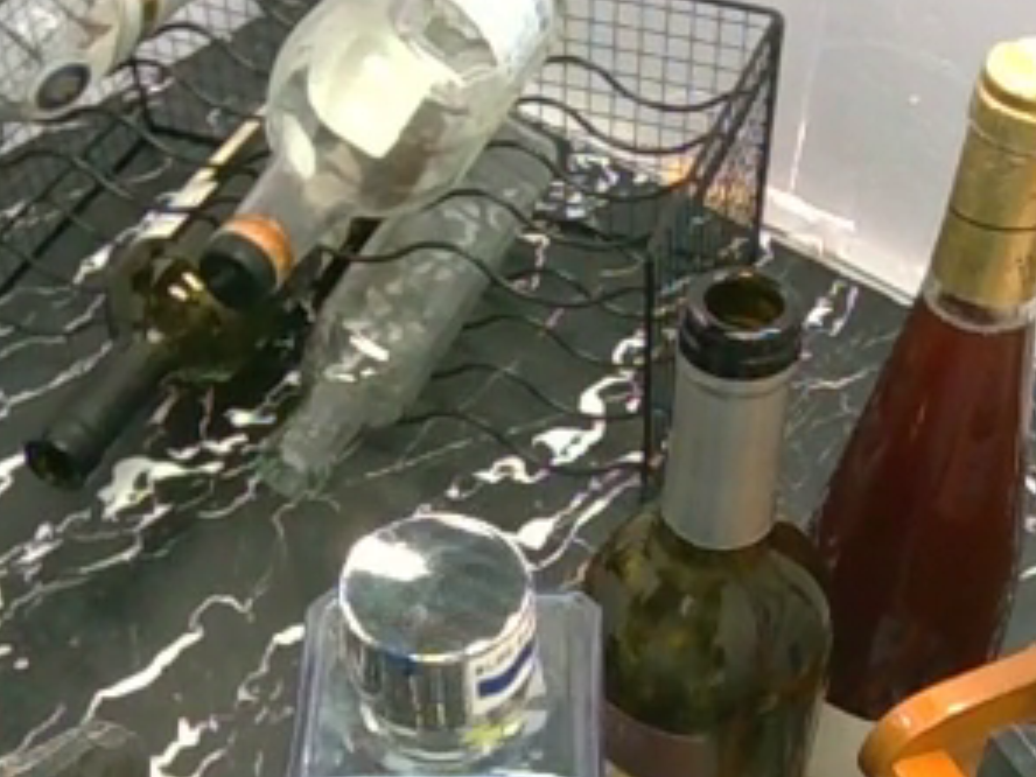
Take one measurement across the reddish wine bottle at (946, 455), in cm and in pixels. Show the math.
Physical size ~ 4.9 cm
Opposite edges: (853, 440), (1022, 468)
Apparent size = sqrt((1022 - 853)**2 + (468 - 440)**2) = 171 px
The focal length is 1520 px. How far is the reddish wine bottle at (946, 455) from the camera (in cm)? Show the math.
Distance from the camera = focal length * physical size / apparent size = 1520 * 4.9 / 171 = 43.6 cm
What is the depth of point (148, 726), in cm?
61.3
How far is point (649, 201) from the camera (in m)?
0.85
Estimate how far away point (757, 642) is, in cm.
40.4
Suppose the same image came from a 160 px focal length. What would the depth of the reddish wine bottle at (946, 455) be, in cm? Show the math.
Distance from the camera = focal length * physical size / apparent size = 160 * 4.9 / 171 = 4.6 cm
